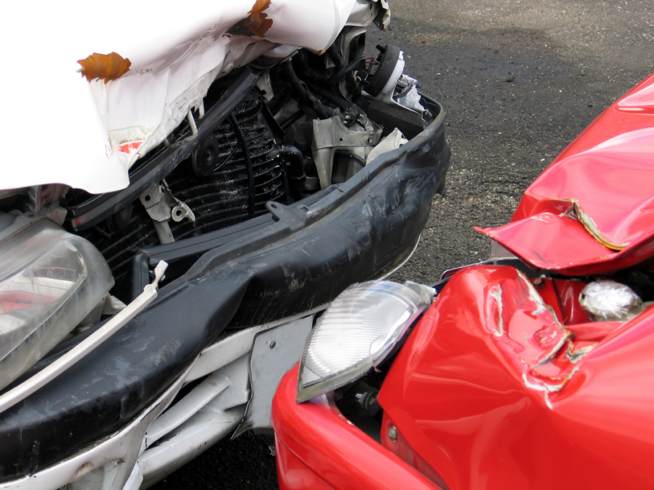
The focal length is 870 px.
i need the depth for the silver metal panel near (273, 369) 167 centimeters
i need the depth for the clear headlight lens near (357, 333) 139 centimeters
i need the depth for the surface at (147, 9) 154 centimeters
i need the depth for the surface at (251, 11) 167 centimeters
i need the depth for the surface at (20, 51) 141 centimeters
